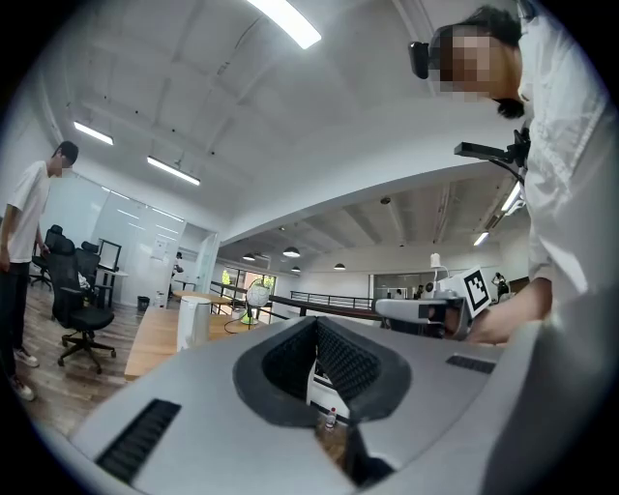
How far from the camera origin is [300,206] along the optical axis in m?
1.966

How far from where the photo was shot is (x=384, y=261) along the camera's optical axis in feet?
21.283

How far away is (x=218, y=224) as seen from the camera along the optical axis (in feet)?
12.546

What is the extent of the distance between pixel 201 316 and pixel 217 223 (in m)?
4.095

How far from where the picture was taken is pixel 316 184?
187.2 cm

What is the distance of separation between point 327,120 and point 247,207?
98.14 inches

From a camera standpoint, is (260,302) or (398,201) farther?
(398,201)

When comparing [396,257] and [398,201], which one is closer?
[398,201]

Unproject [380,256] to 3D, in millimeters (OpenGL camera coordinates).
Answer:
(3360, -497, -6641)

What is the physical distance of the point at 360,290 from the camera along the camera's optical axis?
682.7 centimetres

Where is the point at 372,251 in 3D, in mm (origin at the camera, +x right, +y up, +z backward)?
(3061, -269, -6890)

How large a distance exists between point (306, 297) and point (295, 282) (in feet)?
4.025

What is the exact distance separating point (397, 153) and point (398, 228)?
4.195 meters

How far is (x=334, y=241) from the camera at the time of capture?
6.870 m

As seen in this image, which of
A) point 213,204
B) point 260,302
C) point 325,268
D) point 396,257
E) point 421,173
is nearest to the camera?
point 260,302

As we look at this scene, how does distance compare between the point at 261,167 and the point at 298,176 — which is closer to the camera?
the point at 298,176

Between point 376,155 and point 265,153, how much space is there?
2.466 metres

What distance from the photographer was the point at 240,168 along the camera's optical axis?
3245 mm

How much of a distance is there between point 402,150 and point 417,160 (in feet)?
0.682

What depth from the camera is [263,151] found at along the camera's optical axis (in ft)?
9.038

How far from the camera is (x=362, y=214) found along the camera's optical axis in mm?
4716

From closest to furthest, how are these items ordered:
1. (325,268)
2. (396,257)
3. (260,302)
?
(260,302), (396,257), (325,268)

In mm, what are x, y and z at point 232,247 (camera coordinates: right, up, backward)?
(-3778, -76, -6553)
